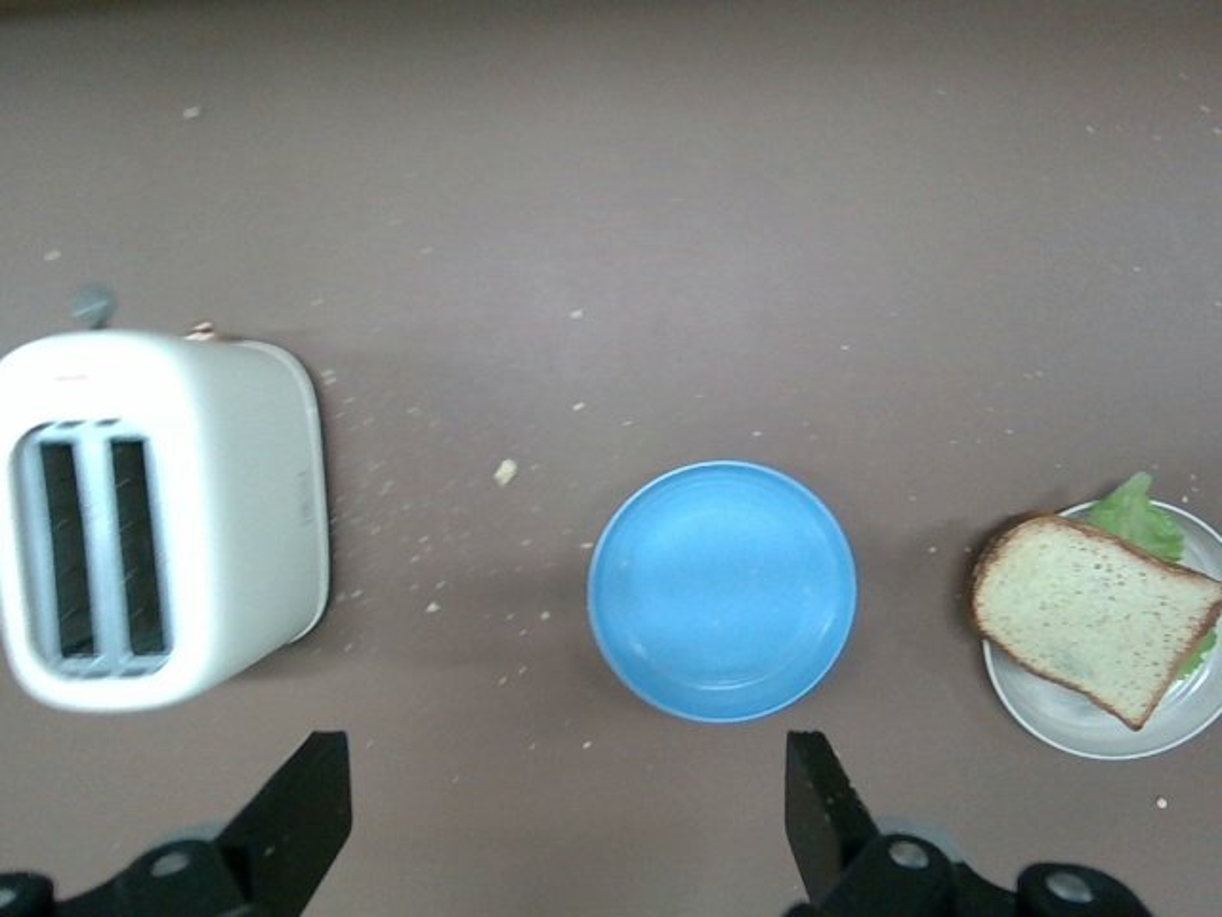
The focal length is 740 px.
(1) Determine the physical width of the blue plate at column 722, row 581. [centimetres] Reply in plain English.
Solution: Width-wise, the blue plate at column 722, row 581 comes in at 20.1 cm.
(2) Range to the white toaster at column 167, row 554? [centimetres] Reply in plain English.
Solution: From the lens, the white toaster at column 167, row 554 is about 41.9 cm away.
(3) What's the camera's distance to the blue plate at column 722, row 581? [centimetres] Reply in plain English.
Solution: From the viewpoint of this photo, the blue plate at column 722, row 581 is 57.3 cm away.
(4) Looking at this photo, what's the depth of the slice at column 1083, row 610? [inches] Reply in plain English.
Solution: The slice at column 1083, row 610 sits 20.3 in from the camera.
